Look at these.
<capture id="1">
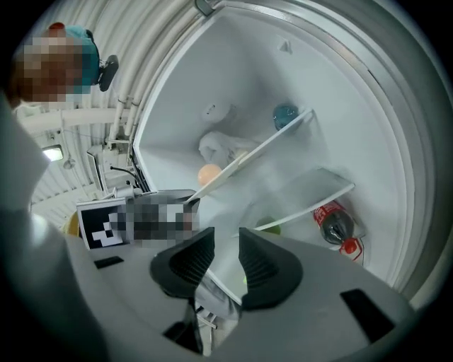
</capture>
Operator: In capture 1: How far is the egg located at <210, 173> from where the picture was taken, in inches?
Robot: 7.5
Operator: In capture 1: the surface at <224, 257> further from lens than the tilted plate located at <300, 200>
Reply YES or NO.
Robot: NO
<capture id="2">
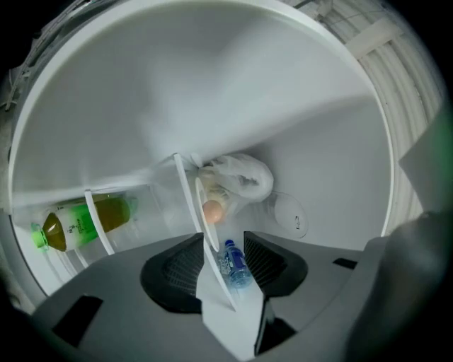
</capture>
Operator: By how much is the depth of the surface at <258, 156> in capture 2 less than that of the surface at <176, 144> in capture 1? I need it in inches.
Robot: 3.7
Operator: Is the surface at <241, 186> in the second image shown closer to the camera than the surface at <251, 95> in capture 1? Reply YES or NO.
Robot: YES
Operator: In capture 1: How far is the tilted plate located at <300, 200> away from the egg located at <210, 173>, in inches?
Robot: 19.2
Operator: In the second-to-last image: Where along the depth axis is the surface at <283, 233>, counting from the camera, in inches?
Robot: 18.7
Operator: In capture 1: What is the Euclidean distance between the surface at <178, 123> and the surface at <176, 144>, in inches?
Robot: 4.1
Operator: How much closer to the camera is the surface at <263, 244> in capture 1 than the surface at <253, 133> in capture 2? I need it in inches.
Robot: 3.2
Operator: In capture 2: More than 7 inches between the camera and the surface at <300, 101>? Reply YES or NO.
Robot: NO
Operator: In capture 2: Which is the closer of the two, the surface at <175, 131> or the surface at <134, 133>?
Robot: surface at <134, 133>
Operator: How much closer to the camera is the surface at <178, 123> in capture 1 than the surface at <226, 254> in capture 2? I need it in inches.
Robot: 1.8
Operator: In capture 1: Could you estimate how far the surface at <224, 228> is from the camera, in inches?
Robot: 14.4
